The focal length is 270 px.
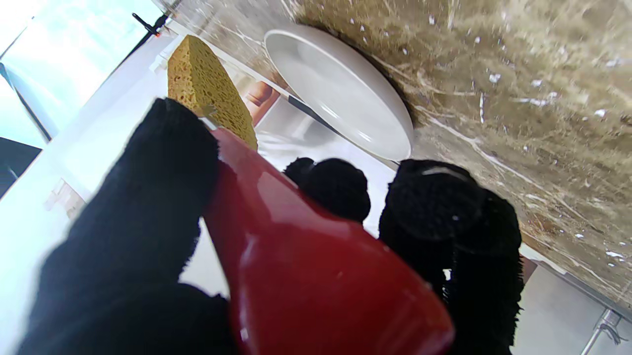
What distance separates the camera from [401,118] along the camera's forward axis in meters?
0.302

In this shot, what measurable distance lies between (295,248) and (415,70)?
0.796 ft

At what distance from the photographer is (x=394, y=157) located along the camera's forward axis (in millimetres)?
407

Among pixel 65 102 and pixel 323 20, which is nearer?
pixel 323 20

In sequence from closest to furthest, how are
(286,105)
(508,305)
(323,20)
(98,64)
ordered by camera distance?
(508,305) < (323,20) < (286,105) < (98,64)

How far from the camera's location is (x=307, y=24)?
12.42 inches

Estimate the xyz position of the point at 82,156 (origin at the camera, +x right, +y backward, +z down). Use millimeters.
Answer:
(-827, -935, -90)

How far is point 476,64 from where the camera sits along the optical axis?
198mm

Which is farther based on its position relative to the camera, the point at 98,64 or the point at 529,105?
the point at 98,64

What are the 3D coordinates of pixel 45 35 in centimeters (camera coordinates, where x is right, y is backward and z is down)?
(-294.4, -283.8, -157.8)

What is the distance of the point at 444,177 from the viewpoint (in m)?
0.070

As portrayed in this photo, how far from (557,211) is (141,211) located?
15.19 inches

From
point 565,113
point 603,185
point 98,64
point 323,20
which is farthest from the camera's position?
point 98,64

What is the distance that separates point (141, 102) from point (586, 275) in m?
1.234

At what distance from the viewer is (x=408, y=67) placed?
0.844 ft

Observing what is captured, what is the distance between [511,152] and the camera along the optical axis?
0.261 meters

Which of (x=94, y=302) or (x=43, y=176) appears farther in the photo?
(x=43, y=176)

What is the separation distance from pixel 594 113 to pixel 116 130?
1176 millimetres

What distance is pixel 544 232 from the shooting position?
1.197 feet

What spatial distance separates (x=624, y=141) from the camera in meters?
0.168

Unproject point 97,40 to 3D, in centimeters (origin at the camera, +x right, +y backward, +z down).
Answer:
(-217.3, -260.7, -138.9)

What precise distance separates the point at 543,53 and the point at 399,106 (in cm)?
14.7

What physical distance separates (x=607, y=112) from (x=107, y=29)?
11.831 ft
